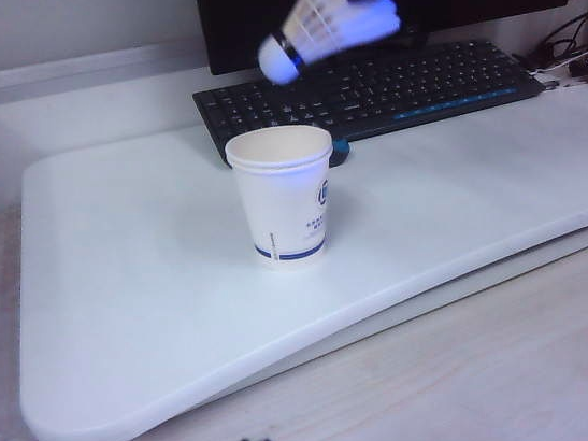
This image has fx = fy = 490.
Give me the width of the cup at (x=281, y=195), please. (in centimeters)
6.1 cm.
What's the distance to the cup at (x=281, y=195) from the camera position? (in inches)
12.7 in.
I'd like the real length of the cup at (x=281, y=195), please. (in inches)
3.8 in.
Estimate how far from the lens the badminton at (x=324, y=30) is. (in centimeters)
30.8 cm.
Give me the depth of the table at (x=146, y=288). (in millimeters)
364 mm.
